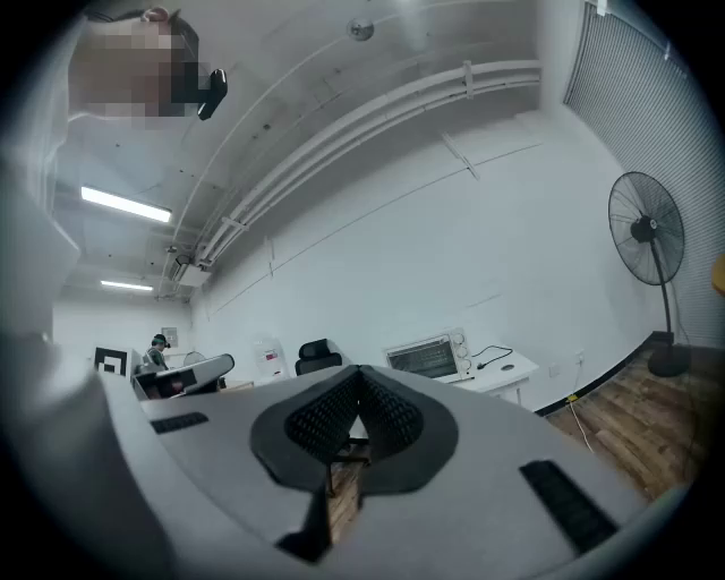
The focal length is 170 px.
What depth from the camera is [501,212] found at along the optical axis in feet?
3.40

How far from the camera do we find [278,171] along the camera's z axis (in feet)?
4.51

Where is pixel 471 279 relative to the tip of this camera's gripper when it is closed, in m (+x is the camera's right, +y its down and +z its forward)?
(0.796, -0.117, 1.010)

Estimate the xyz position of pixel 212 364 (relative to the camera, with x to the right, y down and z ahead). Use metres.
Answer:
(-0.184, 0.093, 0.158)

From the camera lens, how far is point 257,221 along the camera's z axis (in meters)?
2.48

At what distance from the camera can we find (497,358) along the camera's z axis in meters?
0.74

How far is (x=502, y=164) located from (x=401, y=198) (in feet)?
3.16

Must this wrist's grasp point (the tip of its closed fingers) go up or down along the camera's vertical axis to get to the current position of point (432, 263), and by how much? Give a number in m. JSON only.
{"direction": "up", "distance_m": 0.244}

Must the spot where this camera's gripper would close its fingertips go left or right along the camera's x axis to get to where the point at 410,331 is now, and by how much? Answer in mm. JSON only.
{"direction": "right", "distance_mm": 379}

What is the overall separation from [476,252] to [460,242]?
0.14 m

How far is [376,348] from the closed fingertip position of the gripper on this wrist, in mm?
1369

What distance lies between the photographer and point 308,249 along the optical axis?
72.65 inches

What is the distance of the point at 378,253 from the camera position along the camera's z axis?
146.6 cm

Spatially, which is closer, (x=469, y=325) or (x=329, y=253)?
(x=469, y=325)

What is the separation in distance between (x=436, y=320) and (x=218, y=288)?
404.6 cm

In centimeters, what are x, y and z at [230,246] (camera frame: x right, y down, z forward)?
(-268.6, -84.8, 291.3)

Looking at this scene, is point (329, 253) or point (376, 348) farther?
point (329, 253)

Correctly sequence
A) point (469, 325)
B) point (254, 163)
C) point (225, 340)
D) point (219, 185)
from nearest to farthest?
point (469, 325), point (254, 163), point (219, 185), point (225, 340)

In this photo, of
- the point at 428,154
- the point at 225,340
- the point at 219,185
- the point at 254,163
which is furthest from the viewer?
the point at 225,340

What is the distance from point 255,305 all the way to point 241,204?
1.37 meters

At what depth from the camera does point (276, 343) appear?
6.274ft

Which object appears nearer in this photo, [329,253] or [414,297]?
[414,297]

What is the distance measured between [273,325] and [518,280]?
8.253ft

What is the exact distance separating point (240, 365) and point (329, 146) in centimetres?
327.8

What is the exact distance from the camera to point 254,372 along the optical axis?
214.9 centimetres

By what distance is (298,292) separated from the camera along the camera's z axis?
6.054 ft

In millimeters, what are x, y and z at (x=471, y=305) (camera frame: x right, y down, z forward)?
(780, 123, 1101)
